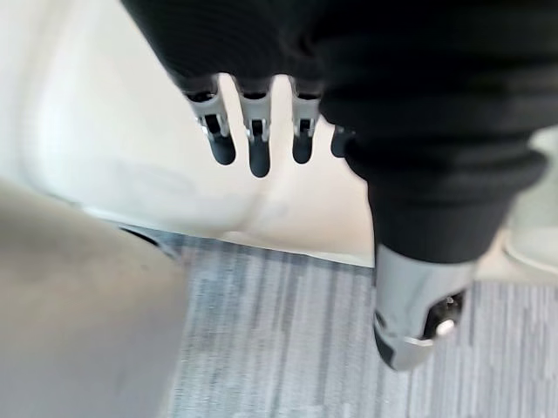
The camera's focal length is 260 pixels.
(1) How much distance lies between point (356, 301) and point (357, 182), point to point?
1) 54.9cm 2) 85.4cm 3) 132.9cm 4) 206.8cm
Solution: 1
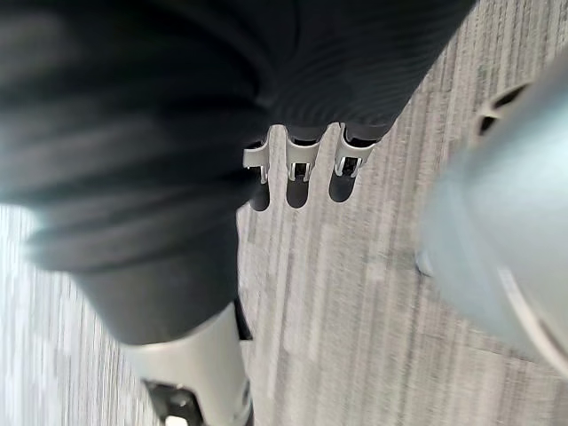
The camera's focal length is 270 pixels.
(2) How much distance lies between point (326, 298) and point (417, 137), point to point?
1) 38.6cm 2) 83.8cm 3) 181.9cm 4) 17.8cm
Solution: 1
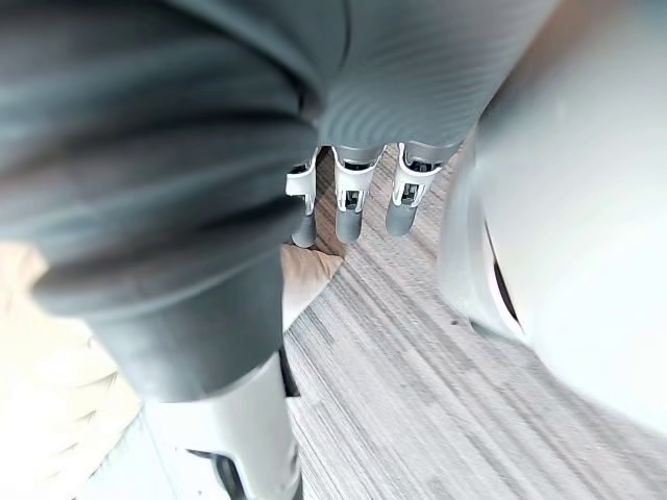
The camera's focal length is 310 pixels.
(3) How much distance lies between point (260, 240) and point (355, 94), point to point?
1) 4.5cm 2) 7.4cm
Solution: 1
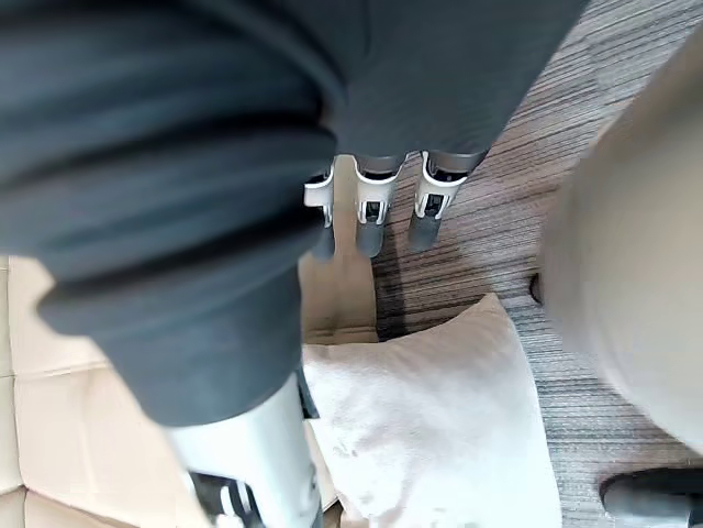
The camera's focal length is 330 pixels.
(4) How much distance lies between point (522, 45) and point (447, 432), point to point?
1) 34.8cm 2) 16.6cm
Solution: 1
